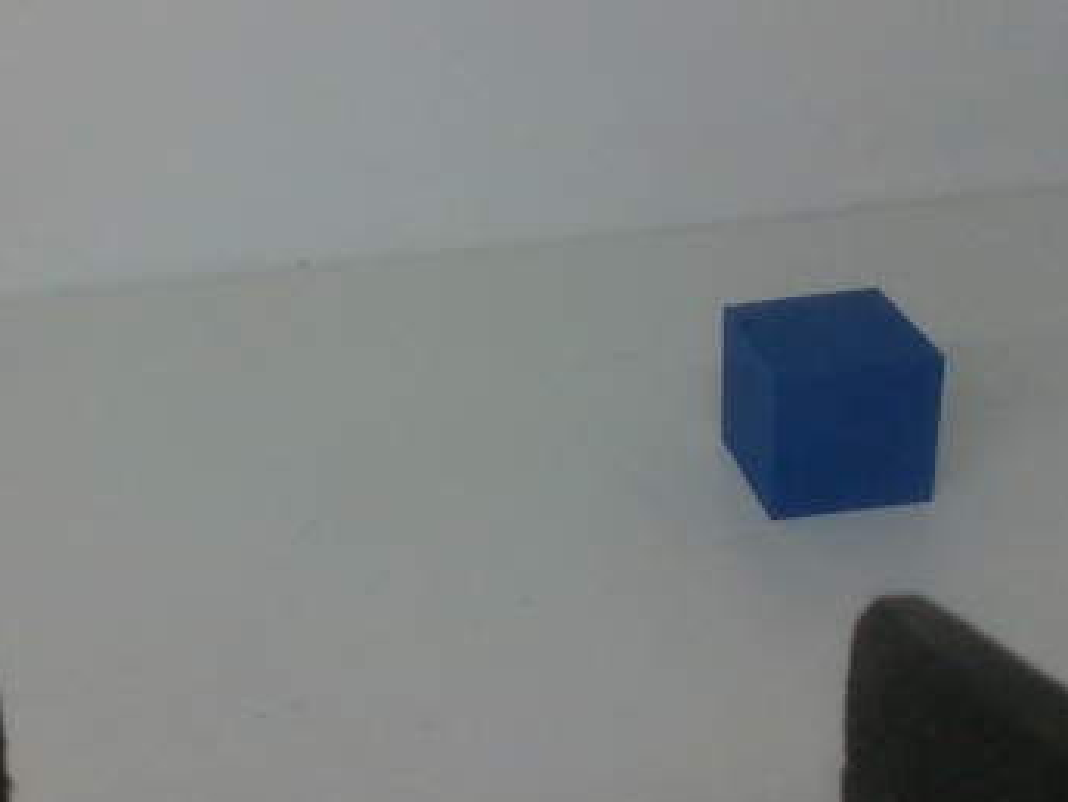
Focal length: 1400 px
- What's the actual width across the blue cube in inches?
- 2.7 inches
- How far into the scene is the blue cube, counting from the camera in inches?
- 16.5 inches
